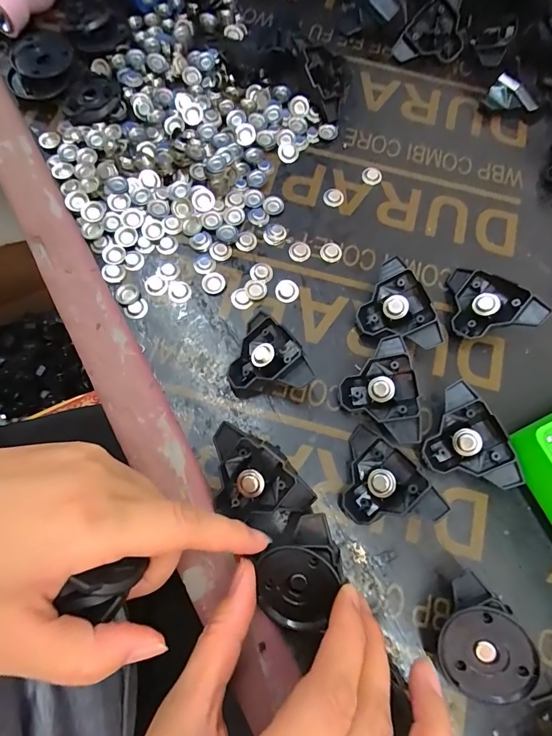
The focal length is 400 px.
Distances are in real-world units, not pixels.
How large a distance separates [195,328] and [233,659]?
0.170 m

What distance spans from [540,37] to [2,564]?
0.466 metres

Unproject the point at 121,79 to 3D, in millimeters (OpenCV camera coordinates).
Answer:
(-112, -209, 287)

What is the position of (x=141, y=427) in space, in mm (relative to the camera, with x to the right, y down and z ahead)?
(-74, 32, 217)

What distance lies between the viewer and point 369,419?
23.4cm

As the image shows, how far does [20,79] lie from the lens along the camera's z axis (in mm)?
280

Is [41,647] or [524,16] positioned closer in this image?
[41,647]

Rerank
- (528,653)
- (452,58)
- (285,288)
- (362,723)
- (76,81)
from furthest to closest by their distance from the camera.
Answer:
(452,58)
(76,81)
(285,288)
(528,653)
(362,723)

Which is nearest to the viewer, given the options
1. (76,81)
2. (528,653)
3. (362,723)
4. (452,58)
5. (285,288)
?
(362,723)

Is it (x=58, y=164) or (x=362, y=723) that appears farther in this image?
(x=58, y=164)

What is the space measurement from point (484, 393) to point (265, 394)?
13.4 centimetres

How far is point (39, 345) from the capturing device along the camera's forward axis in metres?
0.884

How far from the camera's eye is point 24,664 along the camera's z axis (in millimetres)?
140

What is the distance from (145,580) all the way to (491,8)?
0.461m

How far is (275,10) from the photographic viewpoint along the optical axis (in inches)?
12.69

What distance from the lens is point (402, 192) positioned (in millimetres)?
283

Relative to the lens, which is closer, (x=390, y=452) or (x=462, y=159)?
(x=390, y=452)

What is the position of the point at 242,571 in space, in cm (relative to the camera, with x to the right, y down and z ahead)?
(-1.6, 9.6, 18.6)

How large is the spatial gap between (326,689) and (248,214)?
0.256 meters

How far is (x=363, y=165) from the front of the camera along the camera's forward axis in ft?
0.949

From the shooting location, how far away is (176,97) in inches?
11.17

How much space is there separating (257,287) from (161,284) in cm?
6.1

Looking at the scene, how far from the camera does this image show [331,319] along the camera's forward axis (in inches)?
9.93
